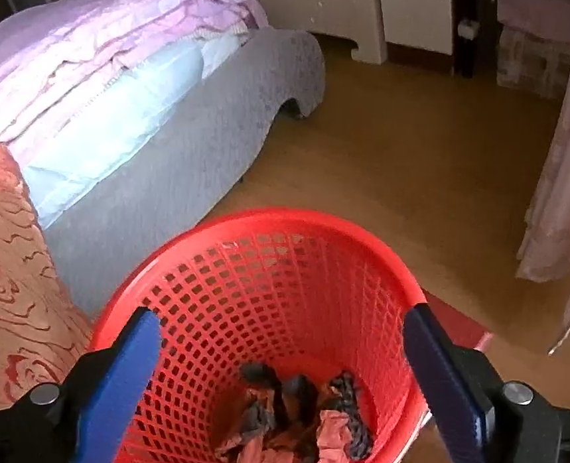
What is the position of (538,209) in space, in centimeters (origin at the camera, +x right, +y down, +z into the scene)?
(46.2, -3.5, 64.3)

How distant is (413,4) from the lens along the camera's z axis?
1.232 metres

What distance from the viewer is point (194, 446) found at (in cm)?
28.9

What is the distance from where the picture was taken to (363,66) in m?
1.509

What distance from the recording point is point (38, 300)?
0.288m

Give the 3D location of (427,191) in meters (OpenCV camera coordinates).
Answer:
(0.369, -0.101, 1.011)

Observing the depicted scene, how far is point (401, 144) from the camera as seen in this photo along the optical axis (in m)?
1.153

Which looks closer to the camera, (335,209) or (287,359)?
(287,359)

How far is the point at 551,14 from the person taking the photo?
972mm

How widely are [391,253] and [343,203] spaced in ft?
2.705

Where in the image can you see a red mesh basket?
[280, 265]

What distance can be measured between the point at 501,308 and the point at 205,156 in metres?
0.786

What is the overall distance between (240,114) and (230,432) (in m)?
0.890

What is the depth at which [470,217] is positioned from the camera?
92.6 cm

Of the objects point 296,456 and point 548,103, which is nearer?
point 296,456

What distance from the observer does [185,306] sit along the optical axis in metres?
0.301

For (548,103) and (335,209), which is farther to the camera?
(548,103)

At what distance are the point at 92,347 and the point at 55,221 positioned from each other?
734mm
